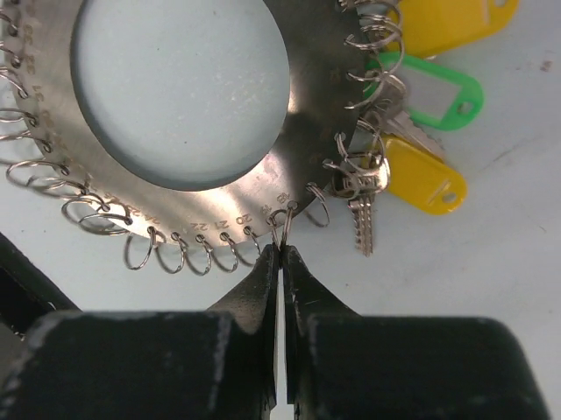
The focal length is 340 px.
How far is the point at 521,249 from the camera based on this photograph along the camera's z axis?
6.58 inches

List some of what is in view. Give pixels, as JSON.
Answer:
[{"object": "keyring", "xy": [308, 140]}]

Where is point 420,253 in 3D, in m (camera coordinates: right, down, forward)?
(0.067, 0.020, 0.169)

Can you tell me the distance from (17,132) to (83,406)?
162 millimetres

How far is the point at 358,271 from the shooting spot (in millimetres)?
174

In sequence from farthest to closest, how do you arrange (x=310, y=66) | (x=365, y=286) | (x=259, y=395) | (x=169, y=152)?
1. (x=365, y=286)
2. (x=169, y=152)
3. (x=310, y=66)
4. (x=259, y=395)

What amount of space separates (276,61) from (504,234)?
13.3cm

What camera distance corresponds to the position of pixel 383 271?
17.4 cm

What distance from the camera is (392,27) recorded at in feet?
0.40

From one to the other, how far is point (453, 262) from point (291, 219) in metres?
0.09

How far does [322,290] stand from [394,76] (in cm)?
8.8

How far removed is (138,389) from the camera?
0.03m

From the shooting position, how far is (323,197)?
0.498 ft

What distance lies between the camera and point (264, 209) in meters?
0.16

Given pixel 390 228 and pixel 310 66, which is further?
pixel 390 228

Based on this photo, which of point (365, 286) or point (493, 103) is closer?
point (493, 103)

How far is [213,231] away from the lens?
0.16 meters

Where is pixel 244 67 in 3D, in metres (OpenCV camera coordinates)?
(-0.016, -0.058, 0.137)
